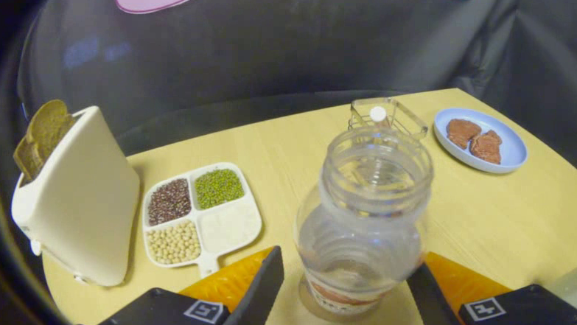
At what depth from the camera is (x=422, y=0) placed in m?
0.439

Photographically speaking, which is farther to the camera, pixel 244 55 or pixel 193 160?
pixel 244 55

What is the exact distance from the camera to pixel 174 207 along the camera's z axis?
11.57 inches

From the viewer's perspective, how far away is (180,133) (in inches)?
22.30

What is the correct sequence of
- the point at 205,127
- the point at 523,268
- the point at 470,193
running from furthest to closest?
the point at 205,127 → the point at 470,193 → the point at 523,268

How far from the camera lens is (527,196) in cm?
24.6

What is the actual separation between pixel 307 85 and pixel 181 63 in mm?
311

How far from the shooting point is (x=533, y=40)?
0.447 m

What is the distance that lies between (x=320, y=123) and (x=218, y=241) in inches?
11.50

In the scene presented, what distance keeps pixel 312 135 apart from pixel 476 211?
29.3cm

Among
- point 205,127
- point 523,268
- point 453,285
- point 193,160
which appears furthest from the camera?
point 205,127

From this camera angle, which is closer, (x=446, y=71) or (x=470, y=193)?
(x=470, y=193)

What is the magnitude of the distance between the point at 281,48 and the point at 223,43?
131mm

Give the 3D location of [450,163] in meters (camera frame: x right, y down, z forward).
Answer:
(0.262, 0.004, 0.330)

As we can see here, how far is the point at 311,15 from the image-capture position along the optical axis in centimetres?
44.4

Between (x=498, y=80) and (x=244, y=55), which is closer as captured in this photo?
(x=244, y=55)

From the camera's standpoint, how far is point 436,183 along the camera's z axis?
0.989ft

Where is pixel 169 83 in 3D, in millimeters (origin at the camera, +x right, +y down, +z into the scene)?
(-282, -196, 476)

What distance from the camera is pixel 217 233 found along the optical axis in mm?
263

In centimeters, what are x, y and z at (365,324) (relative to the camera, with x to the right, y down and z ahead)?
(5.8, 17.4, 16.7)

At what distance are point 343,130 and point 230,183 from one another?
22.1cm

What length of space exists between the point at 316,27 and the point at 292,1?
0.306 ft

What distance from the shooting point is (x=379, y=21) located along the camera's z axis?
0.476 meters
